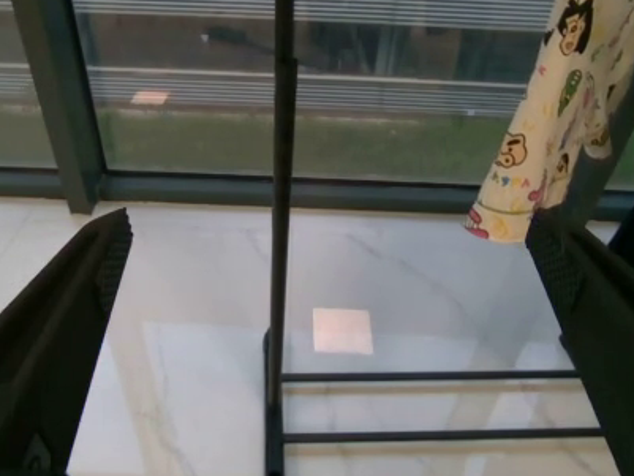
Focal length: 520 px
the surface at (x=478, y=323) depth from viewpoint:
4.1 feet
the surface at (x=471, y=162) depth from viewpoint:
5.1 feet
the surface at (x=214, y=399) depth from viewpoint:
3.4 feet
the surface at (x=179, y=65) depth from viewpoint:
4.4 feet
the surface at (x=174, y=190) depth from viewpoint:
4.8 feet
